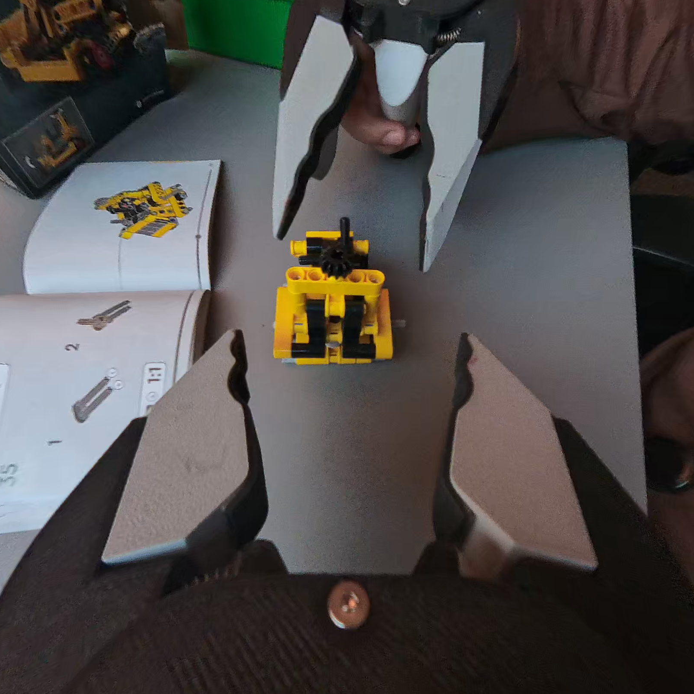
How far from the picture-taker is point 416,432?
17.6 centimetres

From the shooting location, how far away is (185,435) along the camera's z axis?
8.2 cm

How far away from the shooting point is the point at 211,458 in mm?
77

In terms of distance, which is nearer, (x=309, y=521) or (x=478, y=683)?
(x=478, y=683)

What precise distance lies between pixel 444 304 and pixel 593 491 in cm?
15.6

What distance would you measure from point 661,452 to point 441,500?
7.86 inches

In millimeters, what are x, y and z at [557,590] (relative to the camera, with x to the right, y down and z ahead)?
(34, 39, 53)

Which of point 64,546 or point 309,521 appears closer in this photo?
point 64,546

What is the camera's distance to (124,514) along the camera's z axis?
6.5 centimetres

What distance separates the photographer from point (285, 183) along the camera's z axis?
0.18m

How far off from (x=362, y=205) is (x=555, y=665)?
25.0 centimetres

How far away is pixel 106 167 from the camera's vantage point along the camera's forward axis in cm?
25.2

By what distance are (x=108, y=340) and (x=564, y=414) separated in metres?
0.24

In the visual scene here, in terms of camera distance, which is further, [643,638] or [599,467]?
[599,467]

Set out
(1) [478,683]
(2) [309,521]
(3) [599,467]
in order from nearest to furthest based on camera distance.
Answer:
(1) [478,683]
(3) [599,467]
(2) [309,521]

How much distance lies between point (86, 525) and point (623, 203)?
0.35 m

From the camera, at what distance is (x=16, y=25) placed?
18.9cm

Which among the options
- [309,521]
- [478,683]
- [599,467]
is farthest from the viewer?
[309,521]

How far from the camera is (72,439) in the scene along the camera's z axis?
0.15 m

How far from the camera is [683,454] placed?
18.6 cm

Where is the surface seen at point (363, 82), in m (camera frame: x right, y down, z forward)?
(0.010, -0.153, 0.208)

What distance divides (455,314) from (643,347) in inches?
10.91

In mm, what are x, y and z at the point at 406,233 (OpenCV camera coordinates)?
(41, -77, 238)
